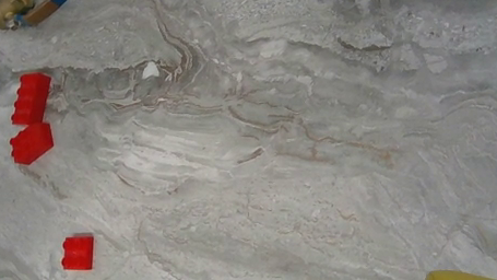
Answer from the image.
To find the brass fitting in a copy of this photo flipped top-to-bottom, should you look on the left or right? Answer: Left.
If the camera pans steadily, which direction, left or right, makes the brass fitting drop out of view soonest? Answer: Right.
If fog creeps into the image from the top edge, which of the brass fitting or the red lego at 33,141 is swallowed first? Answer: The brass fitting.
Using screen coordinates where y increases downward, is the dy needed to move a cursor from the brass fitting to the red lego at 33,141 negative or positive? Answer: Positive.
